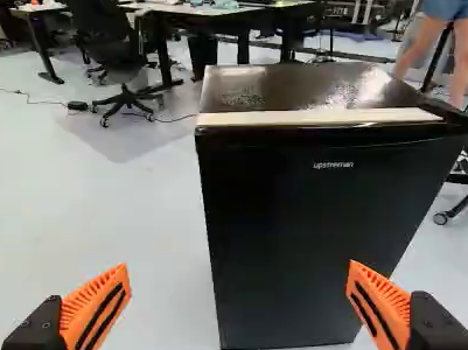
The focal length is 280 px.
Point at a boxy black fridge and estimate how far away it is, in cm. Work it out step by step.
Pixel: (311, 243)
Endpoints: (204, 209), (433, 201)
Apparent span = sqrt((433 - 204)^2 + (209 - 201)^2) = 229 px
True span: about 45.1 cm
Depth = focal length * true span / apparent span = 280 * 45.1 / 229 = 55.1 cm
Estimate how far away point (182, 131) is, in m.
2.17
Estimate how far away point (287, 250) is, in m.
0.62
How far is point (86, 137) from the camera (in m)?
2.11
